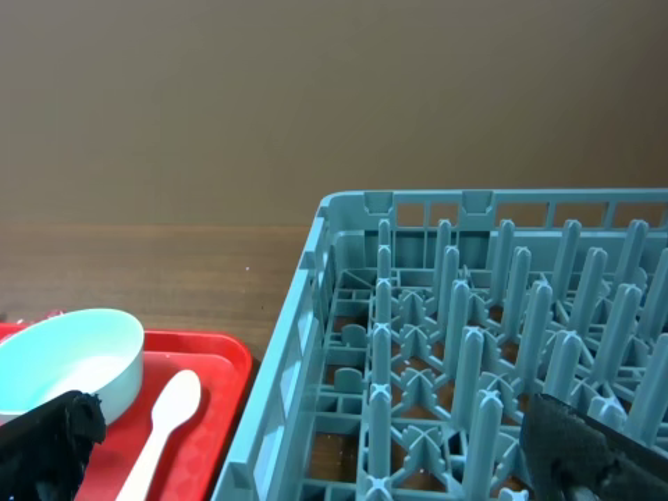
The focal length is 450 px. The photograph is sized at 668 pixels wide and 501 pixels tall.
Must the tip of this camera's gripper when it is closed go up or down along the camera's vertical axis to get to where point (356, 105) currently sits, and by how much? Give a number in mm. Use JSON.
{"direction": "up", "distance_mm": 218}

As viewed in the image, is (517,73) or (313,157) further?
(313,157)

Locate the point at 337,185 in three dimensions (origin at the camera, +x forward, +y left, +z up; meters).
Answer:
(0.621, -0.004, 0.089)

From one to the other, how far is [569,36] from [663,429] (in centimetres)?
41.2

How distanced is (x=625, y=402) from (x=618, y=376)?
0.068ft

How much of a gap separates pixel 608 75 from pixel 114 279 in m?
0.622

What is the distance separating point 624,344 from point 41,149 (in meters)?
0.757

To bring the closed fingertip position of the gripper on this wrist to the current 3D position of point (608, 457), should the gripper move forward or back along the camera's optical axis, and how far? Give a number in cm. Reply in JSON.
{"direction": "back", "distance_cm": 2.3}

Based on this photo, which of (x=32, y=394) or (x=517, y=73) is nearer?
(x=32, y=394)

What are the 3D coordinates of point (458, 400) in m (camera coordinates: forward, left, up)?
(0.287, -0.077, -0.094)

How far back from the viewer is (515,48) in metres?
0.523

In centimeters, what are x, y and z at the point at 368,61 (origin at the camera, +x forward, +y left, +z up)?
(54.7, -4.0, 22.8)

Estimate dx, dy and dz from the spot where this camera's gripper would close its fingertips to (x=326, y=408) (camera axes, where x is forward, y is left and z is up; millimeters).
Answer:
(230, 0, -79)

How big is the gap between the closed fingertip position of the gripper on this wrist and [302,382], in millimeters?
194

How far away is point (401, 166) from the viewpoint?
0.598 m

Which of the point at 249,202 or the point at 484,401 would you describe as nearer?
the point at 484,401

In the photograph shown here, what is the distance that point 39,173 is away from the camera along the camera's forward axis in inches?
26.42

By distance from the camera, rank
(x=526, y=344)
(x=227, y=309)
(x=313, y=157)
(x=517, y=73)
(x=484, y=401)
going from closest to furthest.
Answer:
(x=484, y=401)
(x=526, y=344)
(x=227, y=309)
(x=517, y=73)
(x=313, y=157)

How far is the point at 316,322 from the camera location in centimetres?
33.4

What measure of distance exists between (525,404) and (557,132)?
1.192 feet

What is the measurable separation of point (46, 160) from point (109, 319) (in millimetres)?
428

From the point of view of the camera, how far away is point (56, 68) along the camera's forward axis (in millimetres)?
597

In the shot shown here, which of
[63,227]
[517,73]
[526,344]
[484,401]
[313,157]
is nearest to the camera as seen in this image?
[484,401]

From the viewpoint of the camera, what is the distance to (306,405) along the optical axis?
29.1 cm

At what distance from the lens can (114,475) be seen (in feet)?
0.940

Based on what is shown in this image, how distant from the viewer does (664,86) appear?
523 millimetres

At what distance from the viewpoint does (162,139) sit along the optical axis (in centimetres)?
62.3
